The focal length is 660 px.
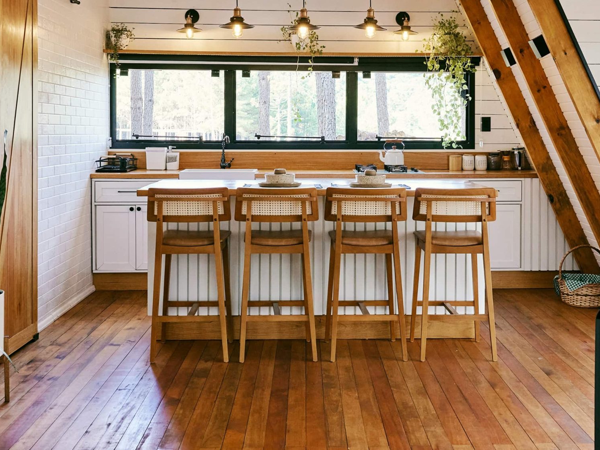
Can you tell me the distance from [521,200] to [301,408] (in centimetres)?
335

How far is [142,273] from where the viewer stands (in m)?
5.80

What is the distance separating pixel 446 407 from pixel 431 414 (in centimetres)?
12

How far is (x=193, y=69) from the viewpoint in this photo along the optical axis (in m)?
6.42

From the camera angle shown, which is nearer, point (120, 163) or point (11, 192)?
point (11, 192)

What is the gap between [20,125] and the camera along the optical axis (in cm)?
407

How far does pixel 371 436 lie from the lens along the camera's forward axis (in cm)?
286

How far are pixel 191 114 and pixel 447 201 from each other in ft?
11.2

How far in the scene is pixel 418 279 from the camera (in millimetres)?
3955

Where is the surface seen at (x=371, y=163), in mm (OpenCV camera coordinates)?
(700, -600, 6420)

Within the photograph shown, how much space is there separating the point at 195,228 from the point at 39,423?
1587 mm

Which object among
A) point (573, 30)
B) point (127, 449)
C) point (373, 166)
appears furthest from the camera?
point (373, 166)

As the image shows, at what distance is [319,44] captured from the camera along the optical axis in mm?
6275

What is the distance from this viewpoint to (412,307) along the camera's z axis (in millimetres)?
4004

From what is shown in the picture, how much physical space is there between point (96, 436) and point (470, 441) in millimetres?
1605

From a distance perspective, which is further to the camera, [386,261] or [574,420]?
[386,261]

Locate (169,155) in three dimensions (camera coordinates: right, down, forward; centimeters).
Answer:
(-121, -65, 623)

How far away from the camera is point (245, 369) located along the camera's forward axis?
3774mm

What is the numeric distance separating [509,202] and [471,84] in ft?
4.28

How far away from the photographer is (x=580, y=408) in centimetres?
314

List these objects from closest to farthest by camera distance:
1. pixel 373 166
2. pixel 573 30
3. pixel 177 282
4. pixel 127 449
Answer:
pixel 127 449, pixel 573 30, pixel 177 282, pixel 373 166

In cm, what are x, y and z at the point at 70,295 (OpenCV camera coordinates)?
(-179, 55, 527)
